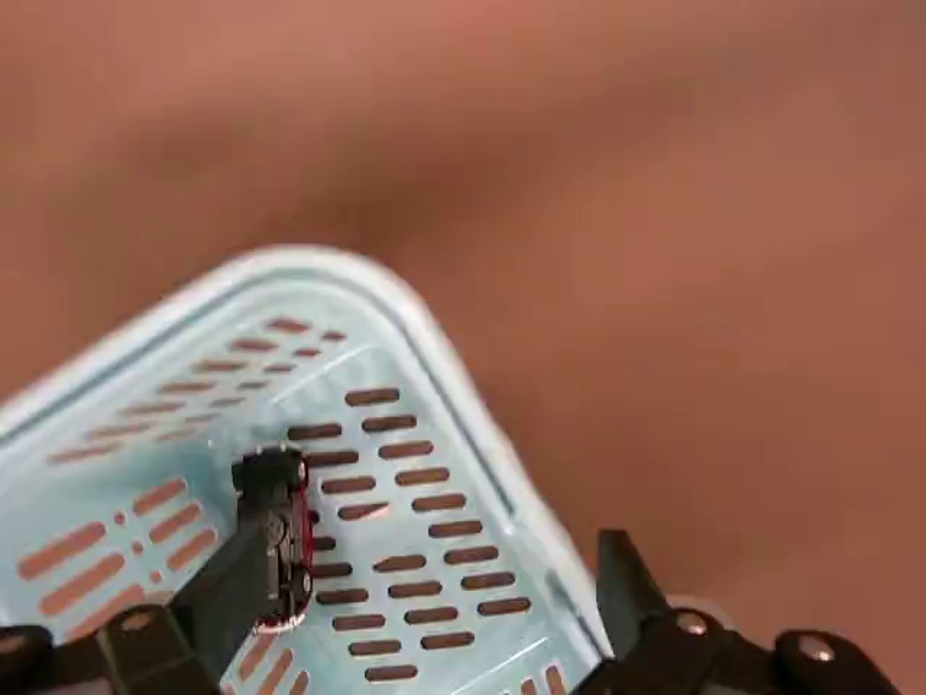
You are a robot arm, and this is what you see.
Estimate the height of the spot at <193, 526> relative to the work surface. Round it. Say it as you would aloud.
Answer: four centimetres
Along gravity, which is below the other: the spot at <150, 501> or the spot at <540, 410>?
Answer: the spot at <540, 410>
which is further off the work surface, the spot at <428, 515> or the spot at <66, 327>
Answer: the spot at <428, 515>
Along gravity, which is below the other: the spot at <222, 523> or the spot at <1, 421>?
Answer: the spot at <222, 523>
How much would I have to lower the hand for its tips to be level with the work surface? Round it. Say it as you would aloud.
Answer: twenty-three centimetres
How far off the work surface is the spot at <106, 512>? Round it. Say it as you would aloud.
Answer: eight centimetres
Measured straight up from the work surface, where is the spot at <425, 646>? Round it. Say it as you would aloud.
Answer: two centimetres
